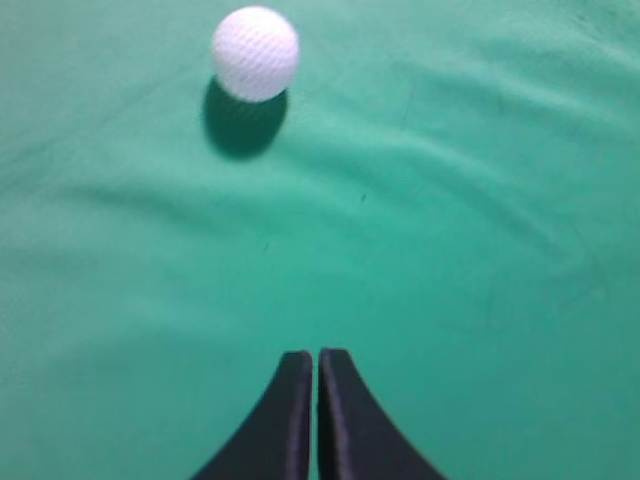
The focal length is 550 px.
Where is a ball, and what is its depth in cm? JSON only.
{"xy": [256, 43], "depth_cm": 23.1}
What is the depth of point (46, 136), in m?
0.255
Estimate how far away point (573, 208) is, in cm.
27.8
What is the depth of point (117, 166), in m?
0.257
